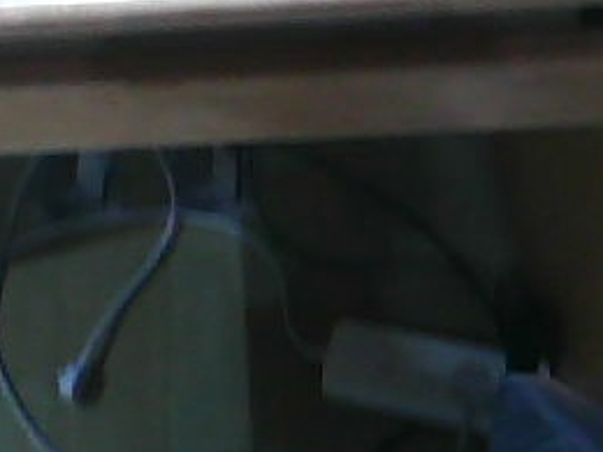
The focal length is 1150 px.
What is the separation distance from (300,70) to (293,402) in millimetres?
718

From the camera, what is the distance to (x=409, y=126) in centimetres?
58.6

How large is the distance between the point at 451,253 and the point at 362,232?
101 mm

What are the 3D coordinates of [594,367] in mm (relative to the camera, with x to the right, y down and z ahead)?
(247, 120, 1036)

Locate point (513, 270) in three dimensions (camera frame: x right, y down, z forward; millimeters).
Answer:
(228, 47, 1297)

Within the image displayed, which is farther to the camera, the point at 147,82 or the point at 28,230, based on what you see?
the point at 28,230

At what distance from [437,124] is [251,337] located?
0.720m

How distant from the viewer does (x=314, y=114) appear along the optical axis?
1.886ft

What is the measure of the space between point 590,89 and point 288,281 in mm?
768

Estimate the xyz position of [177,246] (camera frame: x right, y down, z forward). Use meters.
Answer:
(-0.143, 0.025, 1.343)

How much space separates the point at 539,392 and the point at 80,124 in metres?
0.475

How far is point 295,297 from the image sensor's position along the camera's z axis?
1.306 meters

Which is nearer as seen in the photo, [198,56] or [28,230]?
[198,56]

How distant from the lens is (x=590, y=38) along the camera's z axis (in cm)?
56.6

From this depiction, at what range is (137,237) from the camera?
135.1cm

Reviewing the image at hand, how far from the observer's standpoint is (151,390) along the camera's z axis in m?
1.234

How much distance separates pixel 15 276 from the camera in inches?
51.75

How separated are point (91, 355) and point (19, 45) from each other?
739 millimetres

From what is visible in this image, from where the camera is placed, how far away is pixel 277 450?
1189 mm

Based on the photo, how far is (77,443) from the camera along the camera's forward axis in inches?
46.97
